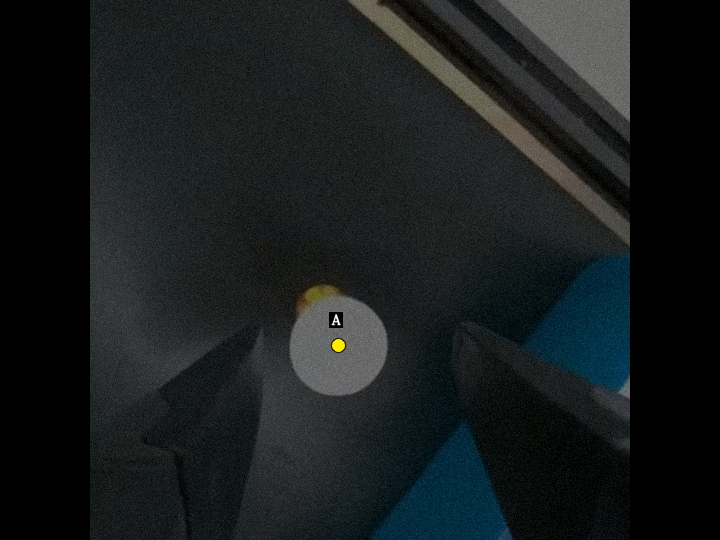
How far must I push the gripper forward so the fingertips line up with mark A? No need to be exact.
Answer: 24 mm
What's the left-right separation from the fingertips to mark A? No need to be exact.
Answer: 6 mm left
